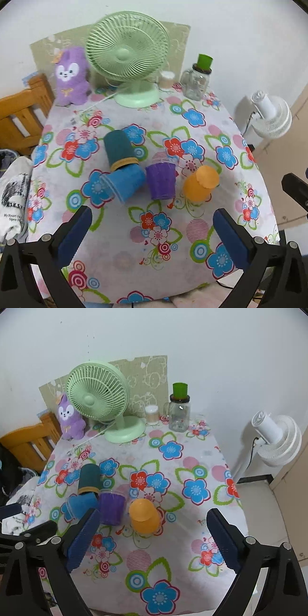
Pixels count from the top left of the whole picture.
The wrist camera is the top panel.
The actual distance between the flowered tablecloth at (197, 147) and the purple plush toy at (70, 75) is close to 47.5 centimetres.
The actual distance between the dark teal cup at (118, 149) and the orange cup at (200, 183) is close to 19.0 centimetres.
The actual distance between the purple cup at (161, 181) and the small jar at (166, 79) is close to 40.7 centimetres.
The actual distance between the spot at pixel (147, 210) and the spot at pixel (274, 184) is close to 139.5 centimetres.
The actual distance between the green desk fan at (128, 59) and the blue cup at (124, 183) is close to 28.5 centimetres.
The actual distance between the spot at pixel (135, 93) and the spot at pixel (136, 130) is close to 16.2 centimetres.
